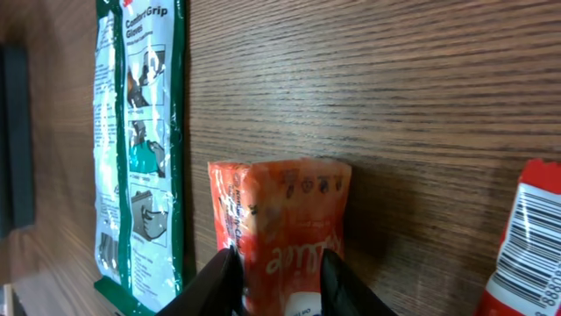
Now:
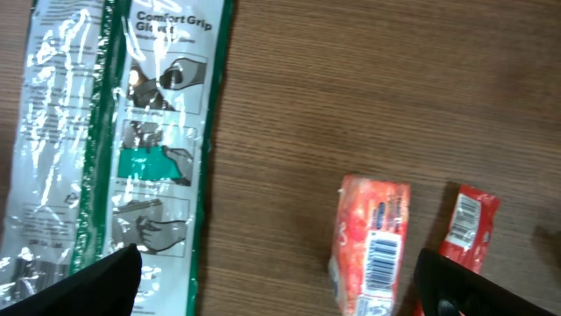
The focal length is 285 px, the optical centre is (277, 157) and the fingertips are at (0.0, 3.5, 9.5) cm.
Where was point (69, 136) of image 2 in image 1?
[110, 140]
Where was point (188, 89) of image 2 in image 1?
[154, 81]
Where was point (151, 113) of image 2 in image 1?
[139, 111]
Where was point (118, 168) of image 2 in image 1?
[130, 163]
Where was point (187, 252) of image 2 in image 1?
[168, 242]
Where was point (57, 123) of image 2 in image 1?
[105, 131]
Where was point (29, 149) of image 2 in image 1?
[98, 153]
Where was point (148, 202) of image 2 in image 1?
[145, 193]
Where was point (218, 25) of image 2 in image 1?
[173, 5]
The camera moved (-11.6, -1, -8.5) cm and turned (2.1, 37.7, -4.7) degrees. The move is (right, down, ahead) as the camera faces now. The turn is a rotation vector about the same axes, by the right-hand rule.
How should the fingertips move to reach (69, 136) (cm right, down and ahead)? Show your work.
Same point in image 1: (110, 140)
Lens distortion: small
Corrected for the turn = (110, 140) rotated by (-2.1, -37.7, 4.7) degrees = (-420, 90)
Shift in x = -420 - 69 = -489 px
Pixels from centre = -420 - 277 = -697 px
Depth = (focal length * move right - pixels from centre * move ahead) / shift = (285 * (-11.6) - (-697) * (-8.5)) / (-489) = (-3306 - 5924.5) / (-489) = -9230.5 / (-489) = 18.9 cm
Right of the camera ~ -14.0 cm
Down from the camera ~ -1.4 cm
Offset = (right, down, depth) - fingertips = (-14.0, -1.4, 18.9) - (0.0, 3.5, 9.5) = (-14.0, -4.9, 9.4) cm
Between the fingers? no
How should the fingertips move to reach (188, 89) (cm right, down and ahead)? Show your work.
Same point in image 1: (154, 81)
Lens distortion: small
Corrected for the turn = (154, 81) rotated by (-2.1, -37.7, 4.7) degrees = (-213, 2)
Shift in x = -213 - 188 = -401 px
Pixels from centre = -213 - 277 = -490 px
Depth = (focal length * move right - pixels from centre * move ahead) / shift = (285 * (-11.6) - (-490) * (-8.5)) / (-401) = (-3306 - 4165) / (-401) = -7471 / (-401) = 18.6 cm
Right of the camera = (x - centre x) * depth / focal length = (188 - 277) * 18.6 / 285 = -5.8 cm
Down from the camera = (y - centre y) * depth / focal length = (89 - 157) * 18.6 / 285 = -4.4 cm
Offset = (right, down, depth) - fingertips = (-5.8, -4.4, 18.6) - (0.0, 3.5, 9.5) = (-5.8, -7.9, 9.1) cm
Between the fingers? no
